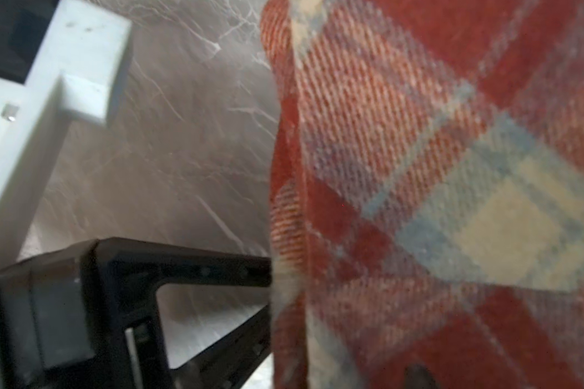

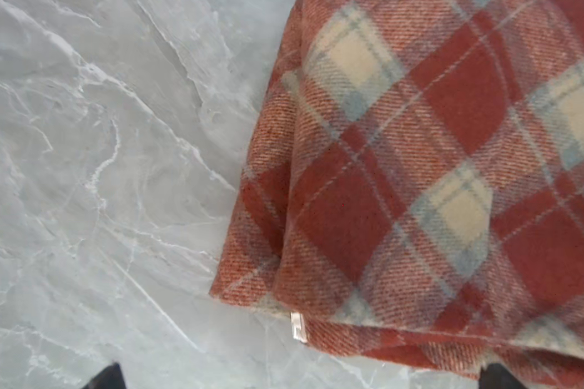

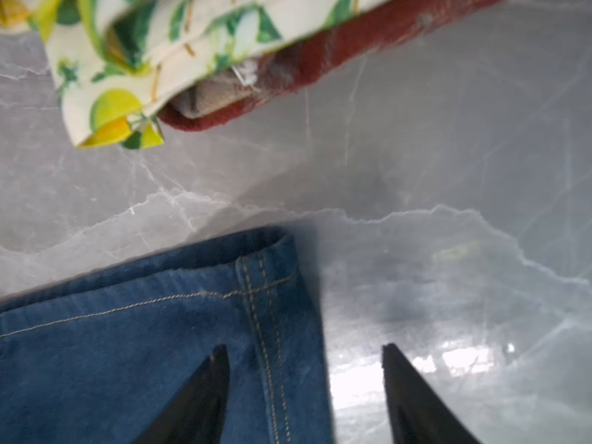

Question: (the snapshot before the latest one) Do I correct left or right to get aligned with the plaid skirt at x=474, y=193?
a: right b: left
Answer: a

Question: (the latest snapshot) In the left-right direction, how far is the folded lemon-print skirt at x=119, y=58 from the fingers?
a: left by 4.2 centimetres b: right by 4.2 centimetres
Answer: a

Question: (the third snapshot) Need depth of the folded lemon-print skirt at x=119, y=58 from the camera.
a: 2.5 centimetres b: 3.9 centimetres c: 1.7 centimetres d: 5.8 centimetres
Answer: d

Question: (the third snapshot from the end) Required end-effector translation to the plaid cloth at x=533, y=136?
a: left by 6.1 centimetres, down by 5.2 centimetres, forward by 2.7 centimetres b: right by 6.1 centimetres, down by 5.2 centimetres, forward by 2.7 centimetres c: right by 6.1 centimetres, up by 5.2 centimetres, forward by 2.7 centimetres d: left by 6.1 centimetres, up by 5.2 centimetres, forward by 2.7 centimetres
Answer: c

